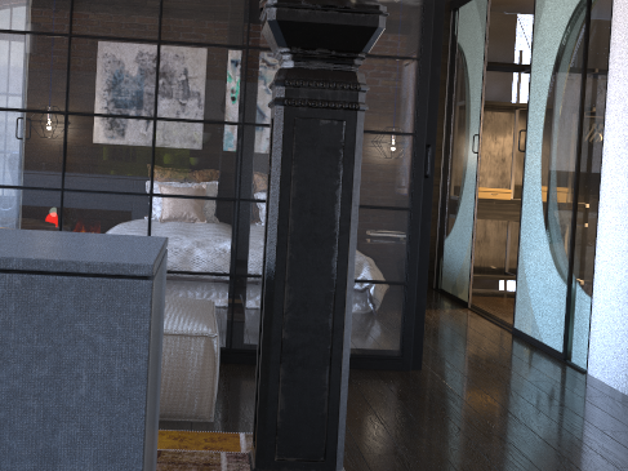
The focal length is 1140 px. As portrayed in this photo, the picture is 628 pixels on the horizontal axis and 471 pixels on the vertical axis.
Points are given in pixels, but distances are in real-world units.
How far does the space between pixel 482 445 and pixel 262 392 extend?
247 cm

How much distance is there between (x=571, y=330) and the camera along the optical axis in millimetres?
6385

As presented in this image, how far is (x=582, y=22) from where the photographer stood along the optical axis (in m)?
6.37

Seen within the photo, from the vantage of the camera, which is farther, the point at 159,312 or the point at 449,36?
the point at 449,36

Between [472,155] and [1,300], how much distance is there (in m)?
7.42

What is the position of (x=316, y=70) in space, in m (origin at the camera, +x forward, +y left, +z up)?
(1.93, 0.00, 0.28)

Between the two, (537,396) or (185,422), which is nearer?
(185,422)

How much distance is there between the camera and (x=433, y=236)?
33.0 ft

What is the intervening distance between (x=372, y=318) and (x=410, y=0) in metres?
1.60

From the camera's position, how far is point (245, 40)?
5.61 meters

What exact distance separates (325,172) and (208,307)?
3.15m

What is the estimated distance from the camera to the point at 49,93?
18.2ft

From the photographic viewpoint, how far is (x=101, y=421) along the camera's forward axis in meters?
1.65

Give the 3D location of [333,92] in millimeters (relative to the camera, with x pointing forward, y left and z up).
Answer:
(1929, -33, 242)

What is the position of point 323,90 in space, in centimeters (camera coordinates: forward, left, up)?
(193, -2, 24)

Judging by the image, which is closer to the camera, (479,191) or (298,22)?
(298,22)

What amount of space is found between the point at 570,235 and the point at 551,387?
113 cm

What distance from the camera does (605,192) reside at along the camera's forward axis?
19.4ft

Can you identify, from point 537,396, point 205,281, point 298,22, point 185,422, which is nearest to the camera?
point 298,22

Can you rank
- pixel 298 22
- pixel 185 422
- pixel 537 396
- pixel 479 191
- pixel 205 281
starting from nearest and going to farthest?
pixel 298 22 < pixel 185 422 < pixel 537 396 < pixel 205 281 < pixel 479 191

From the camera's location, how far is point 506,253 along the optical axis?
10115 millimetres

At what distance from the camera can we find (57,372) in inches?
64.4

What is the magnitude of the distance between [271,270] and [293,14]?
1.41 feet
